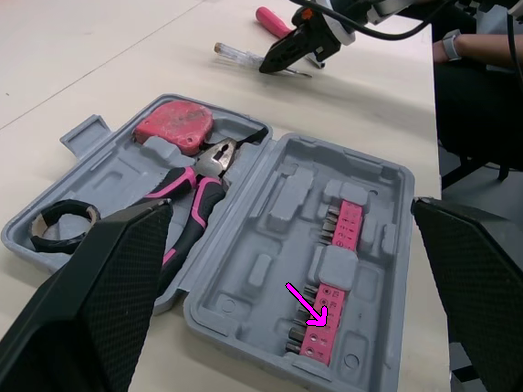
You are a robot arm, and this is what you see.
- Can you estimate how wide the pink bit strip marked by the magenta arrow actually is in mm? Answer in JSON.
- {"result_mm": 17}
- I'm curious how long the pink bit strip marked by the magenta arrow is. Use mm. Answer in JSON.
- {"result_mm": 44}
